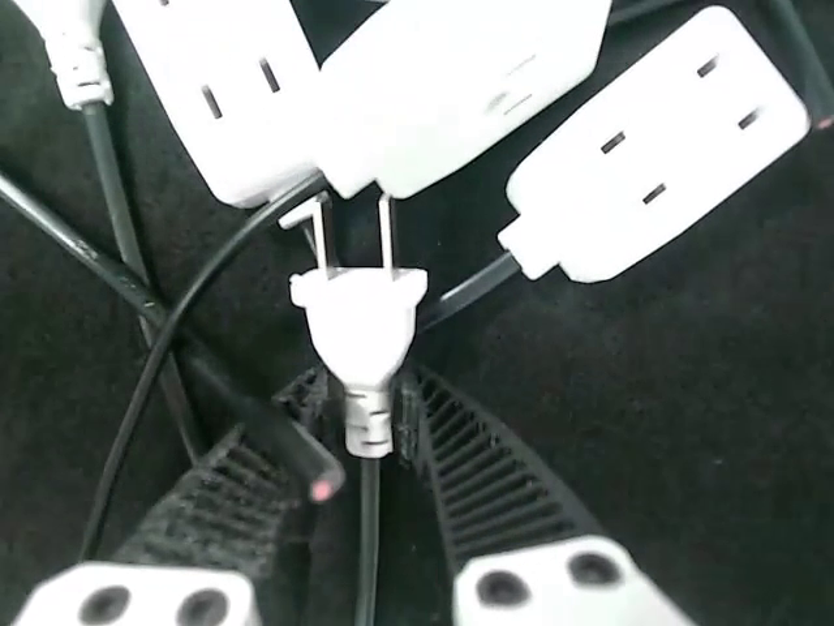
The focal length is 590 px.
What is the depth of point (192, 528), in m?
0.086
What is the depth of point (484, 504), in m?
0.093
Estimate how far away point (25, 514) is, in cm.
13.8
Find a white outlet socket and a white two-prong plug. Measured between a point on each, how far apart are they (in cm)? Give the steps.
White outlet socket: at (455, 78), depth ~ 10.0 cm
White two-prong plug: at (359, 321), depth ~ 10.6 cm
Gap across the image ~ 4.4 cm
Depth gap = 10.6 - 10.0 = 0.6 cm
Distance = sqrt(gap across the image**2 + depth gap**2) = sqrt(4.4**2 + 0.6**2) = 4.4 cm
